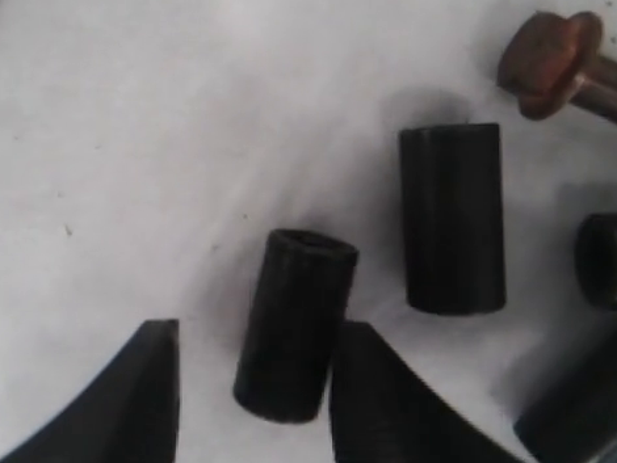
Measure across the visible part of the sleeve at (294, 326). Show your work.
Physical size ≈ 1.6 cm
Opposite edges: (248, 315), (337, 337)
Apparent size = sqrt((337 - 248)^2 + (337 - 315)^2) = 92 px
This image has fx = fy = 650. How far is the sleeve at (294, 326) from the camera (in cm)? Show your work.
Depth = focal length * physical size / apparent size = 650 * 1.6 / 92 = 11.3 cm
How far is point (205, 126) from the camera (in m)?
0.128
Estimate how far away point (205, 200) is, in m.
0.129
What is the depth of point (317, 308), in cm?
10.9
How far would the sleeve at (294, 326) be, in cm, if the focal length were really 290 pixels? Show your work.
Depth = focal length * physical size / apparent size = 290 * 1.6 / 92 = 5.0 cm
